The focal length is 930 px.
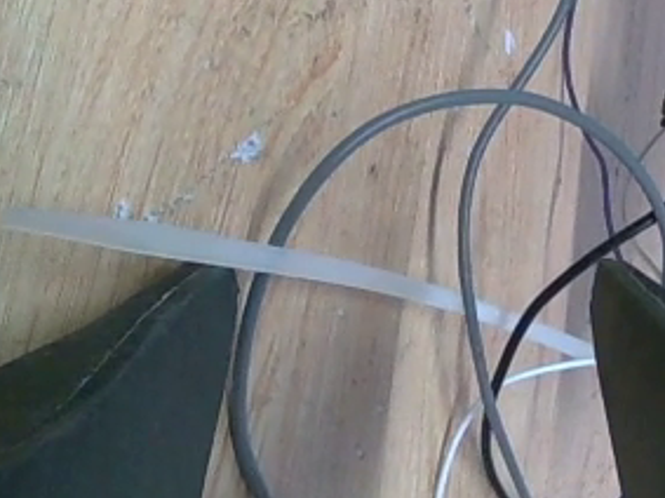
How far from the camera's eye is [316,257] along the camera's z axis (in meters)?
0.185

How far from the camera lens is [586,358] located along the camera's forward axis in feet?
1.001

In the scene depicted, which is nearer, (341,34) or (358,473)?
(341,34)

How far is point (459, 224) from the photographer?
228 millimetres

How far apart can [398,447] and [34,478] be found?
0.461 ft

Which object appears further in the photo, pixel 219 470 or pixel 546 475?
pixel 546 475

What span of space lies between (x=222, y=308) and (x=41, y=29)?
1.94 inches

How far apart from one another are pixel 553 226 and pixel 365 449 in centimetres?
10.6

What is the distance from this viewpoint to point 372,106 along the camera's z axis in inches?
7.67

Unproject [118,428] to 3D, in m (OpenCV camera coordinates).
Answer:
(-0.023, 0.019, 0.104)

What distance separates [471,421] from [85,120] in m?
0.144

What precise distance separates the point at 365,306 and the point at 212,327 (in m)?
0.063

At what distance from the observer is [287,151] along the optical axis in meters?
0.175

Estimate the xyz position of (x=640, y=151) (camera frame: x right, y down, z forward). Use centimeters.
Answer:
(11.6, -3.7, 33.8)

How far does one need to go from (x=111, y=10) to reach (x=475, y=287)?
0.432 ft

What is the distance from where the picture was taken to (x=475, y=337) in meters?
0.236

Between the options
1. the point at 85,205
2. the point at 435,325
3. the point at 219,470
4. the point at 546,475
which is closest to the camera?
the point at 85,205

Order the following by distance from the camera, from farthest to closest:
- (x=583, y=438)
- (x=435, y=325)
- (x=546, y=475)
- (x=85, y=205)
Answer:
(x=583, y=438), (x=546, y=475), (x=435, y=325), (x=85, y=205)

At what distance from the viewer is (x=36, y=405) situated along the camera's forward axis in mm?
91

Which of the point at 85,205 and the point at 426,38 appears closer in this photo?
the point at 85,205

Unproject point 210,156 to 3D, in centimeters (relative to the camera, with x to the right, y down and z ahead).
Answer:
(-2.0, -1.6, 15.8)

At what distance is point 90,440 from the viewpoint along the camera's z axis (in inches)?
3.81

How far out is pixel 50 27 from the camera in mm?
130
